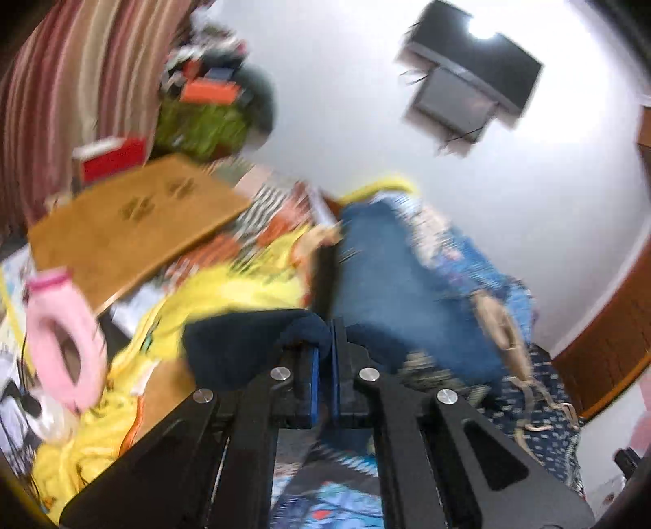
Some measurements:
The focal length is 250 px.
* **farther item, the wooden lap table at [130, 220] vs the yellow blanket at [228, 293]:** The wooden lap table
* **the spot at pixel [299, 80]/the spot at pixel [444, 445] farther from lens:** The spot at pixel [299, 80]
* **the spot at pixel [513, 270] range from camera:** 1368 mm
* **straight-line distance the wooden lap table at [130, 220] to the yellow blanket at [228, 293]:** 320 mm
